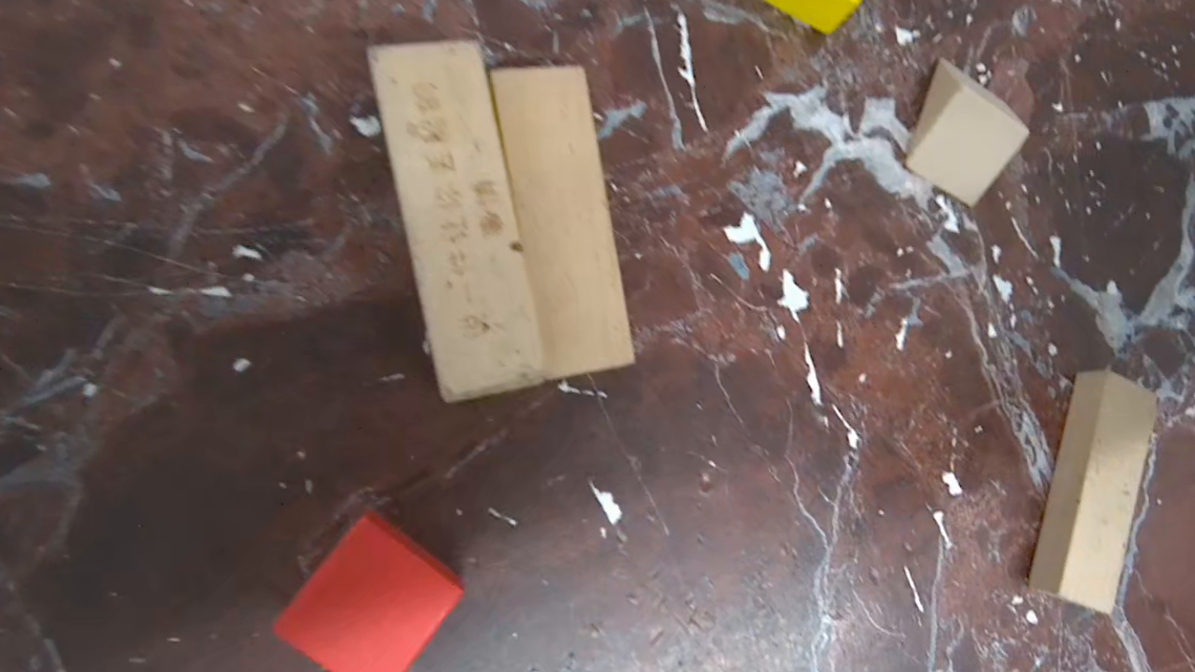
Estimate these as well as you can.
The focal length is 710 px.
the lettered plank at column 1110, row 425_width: 30 millimeters
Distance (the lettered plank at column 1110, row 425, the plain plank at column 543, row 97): 211 millimeters
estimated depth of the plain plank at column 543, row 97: 186 millimeters
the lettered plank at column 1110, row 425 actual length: 74 millimeters
